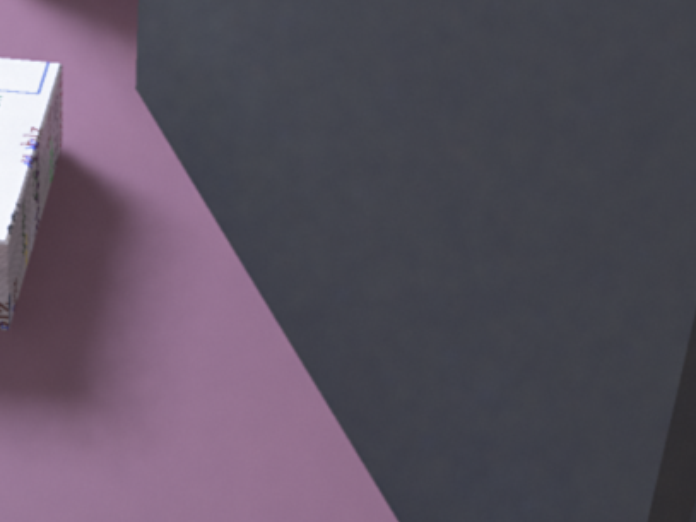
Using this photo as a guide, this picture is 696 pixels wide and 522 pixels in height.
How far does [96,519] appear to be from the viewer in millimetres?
440

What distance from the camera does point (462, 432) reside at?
408mm

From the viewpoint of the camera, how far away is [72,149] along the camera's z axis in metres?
0.56

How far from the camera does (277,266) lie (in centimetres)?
49.9

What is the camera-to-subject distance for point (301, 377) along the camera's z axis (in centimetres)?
48.8

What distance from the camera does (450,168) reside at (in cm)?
39.5

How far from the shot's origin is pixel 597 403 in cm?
35.2

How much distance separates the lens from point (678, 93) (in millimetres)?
313
